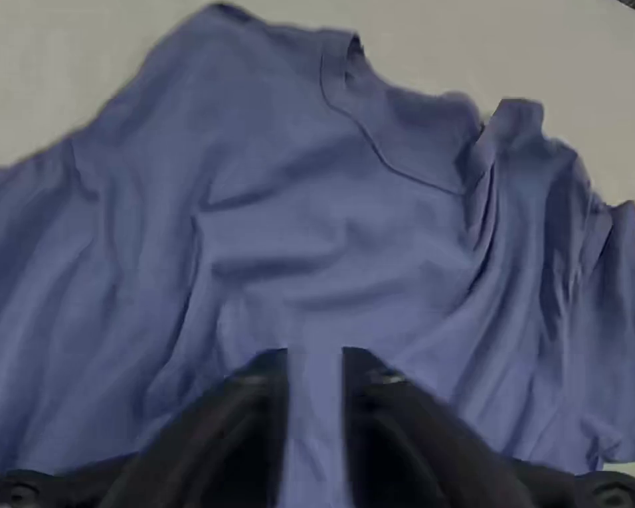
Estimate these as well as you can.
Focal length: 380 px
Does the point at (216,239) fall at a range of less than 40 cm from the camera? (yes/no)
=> Yes.
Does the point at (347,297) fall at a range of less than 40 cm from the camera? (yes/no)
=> Yes.
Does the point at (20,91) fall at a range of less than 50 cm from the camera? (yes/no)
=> Yes.
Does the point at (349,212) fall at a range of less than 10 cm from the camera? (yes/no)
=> No.
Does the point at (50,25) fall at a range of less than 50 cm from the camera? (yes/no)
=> Yes.
